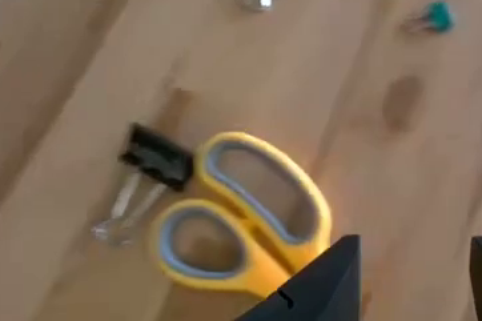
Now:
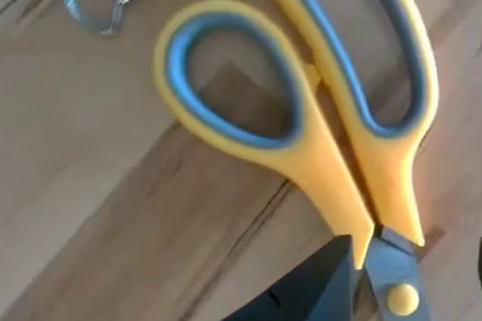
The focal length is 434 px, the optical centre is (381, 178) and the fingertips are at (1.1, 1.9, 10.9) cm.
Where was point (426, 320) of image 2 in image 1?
out of view
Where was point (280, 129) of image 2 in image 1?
[234, 262]
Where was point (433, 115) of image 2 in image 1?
[330, 218]
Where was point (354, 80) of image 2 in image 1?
[272, 218]
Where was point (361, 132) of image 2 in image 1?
[285, 245]
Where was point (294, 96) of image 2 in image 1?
[238, 239]
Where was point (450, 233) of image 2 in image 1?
[375, 294]
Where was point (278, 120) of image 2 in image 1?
[232, 258]
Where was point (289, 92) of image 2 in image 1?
[234, 238]
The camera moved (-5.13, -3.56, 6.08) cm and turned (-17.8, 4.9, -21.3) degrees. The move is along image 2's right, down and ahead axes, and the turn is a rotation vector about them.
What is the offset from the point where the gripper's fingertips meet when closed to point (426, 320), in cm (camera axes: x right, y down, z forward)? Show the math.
Match in image 1: out of view, so can't triangulate
Depth by eye ≈ 14.8 cm
Right of the camera = (x - centre x) · depth / focal length = (426 - 381) · 14.8 / 434 = 1.5 cm
Down from the camera = (y - centre y) · depth / focal length = (320 - 178) · 14.8 / 434 = 4.8 cm
Offset = (right, down, depth) - fingertips = (1.5, 4.8, 14.8) - (1.1, 1.9, 10.9) = (0.4, 2.9, 3.9) cm
Between the fingers? no
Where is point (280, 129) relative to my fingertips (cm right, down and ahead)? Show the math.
Match in image 1: (234, 262)
Lens distortion: small
Corrected for the turn = (234, 262) rotated by (17.8, -4.9, 21.3) degrees = (194, 60)
Disparity in x = 194 - 280 = -86 px
Pixels from centre = 194 - 381 = -187 px
Depth = (focal length · move right - pixels from centre · move ahead) / disparity = (434 · (-5.13) - (-187) · 6.08) / (-86) = (-2226.42 - (-1136.96)) / (-86) = -1089.46 / (-86) = 12.7 cm
Right of the camera = (x - centre x) · depth / focal length = (280 - 381) · 12.7 / 434 = -3.0 cm
Down from the camera = (y - centre y) · depth / focal length = (129 - 178) · 12.7 / 434 = -1.4 cm
Offset = (right, down, depth) - fingertips = (-3.0, -1.4, 12.7) - (1.1, 1.9, 10.9) = (-4.1, -3.3, 1.8) cm
Between the fingers? no
